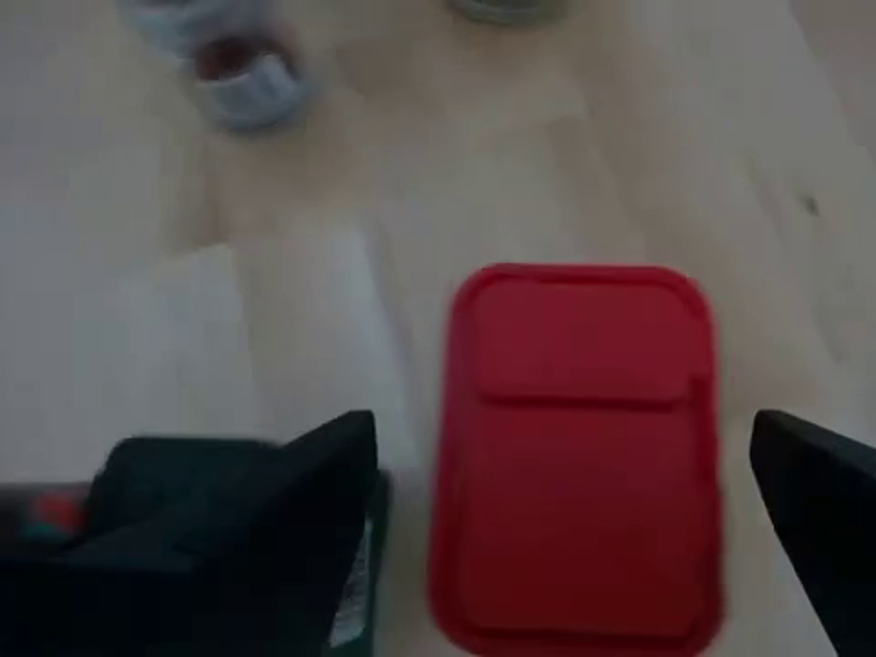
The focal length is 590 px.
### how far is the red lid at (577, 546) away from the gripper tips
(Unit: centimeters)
2.1 cm

